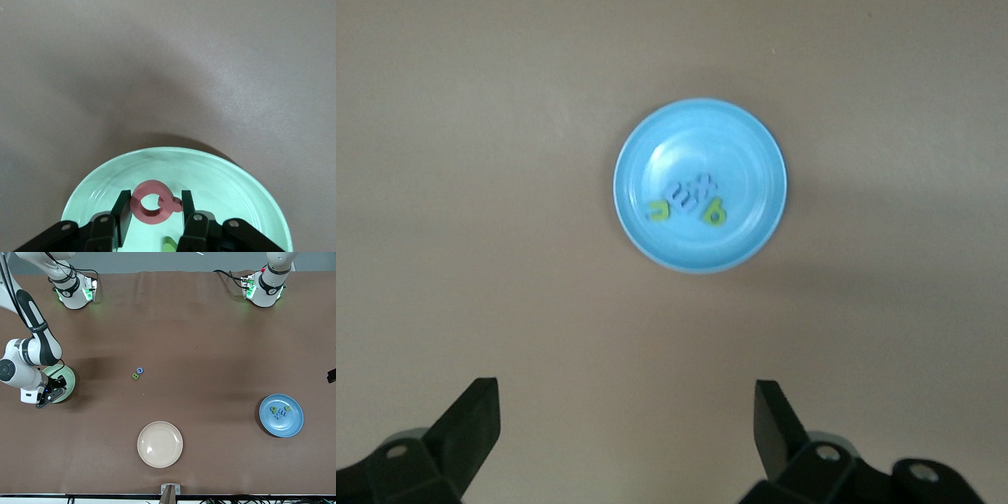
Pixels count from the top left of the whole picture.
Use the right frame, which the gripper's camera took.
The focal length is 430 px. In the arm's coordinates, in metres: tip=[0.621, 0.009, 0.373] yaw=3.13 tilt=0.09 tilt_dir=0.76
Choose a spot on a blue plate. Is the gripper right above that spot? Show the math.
Blue plate: at (702, 123)
Going straight down, the gripper lands at: (665, 244)
Gap right in the picture ≈ 0.044 m
Gap up in the picture ≈ 0.144 m
Picture right, in the arm's axes = (cos(yaw), sin(yaw)) = (cos(3.13), sin(3.13)) = (-1.000, 0.012)
Picture up, in the arm's axes = (-sin(yaw), cos(yaw)) = (-0.012, -1.000)
Move = gap right · picture right + gap up · picture up = 0.044 · (-1.000, 0.012) + 0.144 · (-0.012, -1.000) = (-0.046, -0.143) m
Goal = tip + move = (0.621, 0.009) + (-0.046, -0.143) = (0.575, -0.134) m
Length of the move = √((-0.046)² + (-0.143)²) = 0.150 m
Lined up (within 0.02 m)? 0.150 ≥ 0.02, so no
